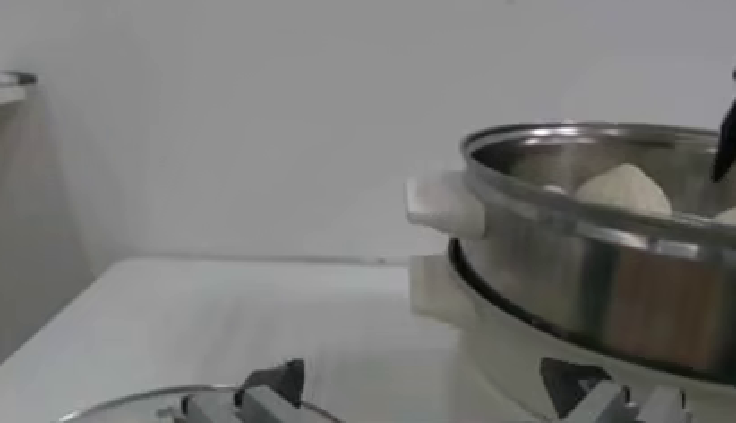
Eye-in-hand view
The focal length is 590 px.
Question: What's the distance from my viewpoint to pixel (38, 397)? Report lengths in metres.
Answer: 0.48 metres

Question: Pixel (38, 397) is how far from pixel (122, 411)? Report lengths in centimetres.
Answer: 8 centimetres

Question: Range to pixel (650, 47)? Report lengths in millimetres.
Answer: 657 millimetres

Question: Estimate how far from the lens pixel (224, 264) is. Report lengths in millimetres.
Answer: 737 millimetres

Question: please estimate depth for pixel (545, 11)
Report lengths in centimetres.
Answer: 65 centimetres

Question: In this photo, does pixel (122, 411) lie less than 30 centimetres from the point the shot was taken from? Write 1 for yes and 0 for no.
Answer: 0

